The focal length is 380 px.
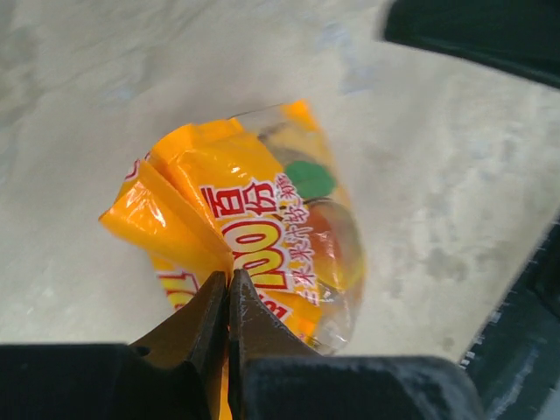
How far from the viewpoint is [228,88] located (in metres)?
0.25

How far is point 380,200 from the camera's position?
0.996 feet

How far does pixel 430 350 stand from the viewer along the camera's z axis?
33.4 cm

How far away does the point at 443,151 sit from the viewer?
326mm

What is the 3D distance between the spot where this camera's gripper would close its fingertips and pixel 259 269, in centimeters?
1.3

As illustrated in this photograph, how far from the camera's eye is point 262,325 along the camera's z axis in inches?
3.44

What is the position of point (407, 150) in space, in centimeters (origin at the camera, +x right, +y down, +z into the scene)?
(10.2, -4.7, 31.1)

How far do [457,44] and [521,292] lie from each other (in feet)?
1.07

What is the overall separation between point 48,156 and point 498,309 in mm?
391

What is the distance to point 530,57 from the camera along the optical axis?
0.12 metres

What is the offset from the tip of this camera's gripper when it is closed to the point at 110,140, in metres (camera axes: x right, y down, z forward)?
(-0.084, -0.069, 0.075)

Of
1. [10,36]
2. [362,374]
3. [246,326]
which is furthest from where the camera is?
[10,36]

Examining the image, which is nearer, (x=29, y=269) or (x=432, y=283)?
(x=29, y=269)

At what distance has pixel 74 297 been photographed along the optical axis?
219mm

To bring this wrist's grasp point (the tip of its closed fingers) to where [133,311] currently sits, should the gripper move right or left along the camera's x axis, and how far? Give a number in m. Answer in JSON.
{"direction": "left", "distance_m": 0.075}

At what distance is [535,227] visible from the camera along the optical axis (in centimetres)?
37.7

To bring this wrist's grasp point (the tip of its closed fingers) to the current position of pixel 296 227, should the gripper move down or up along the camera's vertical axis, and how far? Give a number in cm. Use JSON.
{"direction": "up", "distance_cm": 2.0}

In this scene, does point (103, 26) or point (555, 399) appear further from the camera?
point (555, 399)

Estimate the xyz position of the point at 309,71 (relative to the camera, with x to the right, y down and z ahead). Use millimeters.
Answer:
(20, -100, 273)

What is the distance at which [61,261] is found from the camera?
8.44 inches

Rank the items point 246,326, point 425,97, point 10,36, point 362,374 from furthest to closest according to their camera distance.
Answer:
point 425,97, point 10,36, point 246,326, point 362,374

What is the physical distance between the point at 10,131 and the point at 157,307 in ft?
0.45

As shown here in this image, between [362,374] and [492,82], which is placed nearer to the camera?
[362,374]

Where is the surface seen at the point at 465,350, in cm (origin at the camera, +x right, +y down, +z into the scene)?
(16.6, 12.7, 34.9)

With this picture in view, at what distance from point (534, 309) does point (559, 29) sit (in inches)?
13.37

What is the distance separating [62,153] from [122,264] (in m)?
0.08

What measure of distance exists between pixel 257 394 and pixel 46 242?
0.23 m
